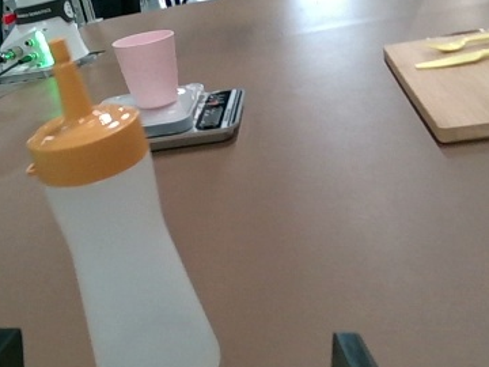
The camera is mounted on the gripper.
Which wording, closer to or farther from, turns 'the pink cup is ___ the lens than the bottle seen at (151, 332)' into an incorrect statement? closer to
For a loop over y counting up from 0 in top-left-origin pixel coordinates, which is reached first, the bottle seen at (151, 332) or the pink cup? the pink cup
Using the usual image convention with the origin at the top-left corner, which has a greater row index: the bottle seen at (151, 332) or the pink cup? the bottle
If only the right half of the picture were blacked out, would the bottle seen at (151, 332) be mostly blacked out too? no
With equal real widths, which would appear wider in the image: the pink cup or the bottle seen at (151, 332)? the bottle
